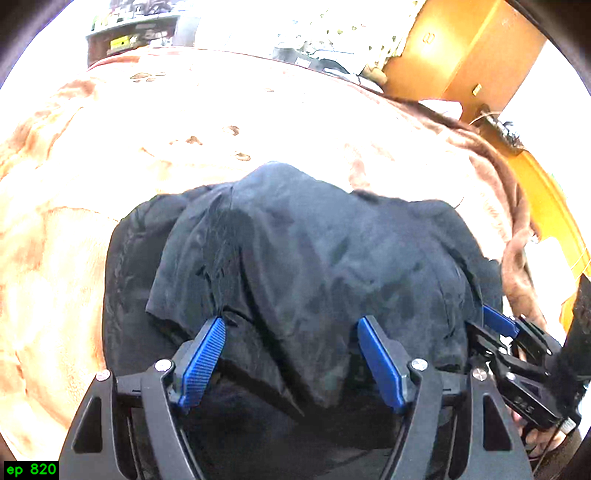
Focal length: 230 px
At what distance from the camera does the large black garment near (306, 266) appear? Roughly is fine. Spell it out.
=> one hundred twenty-eight millimetres
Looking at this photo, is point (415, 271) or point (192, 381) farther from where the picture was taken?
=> point (415, 271)
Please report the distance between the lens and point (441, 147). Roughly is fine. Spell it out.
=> seven hundred fifty-one millimetres
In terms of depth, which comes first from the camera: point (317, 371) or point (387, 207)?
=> point (317, 371)
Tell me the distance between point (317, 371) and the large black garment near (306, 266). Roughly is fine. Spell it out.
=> fifty-eight millimetres
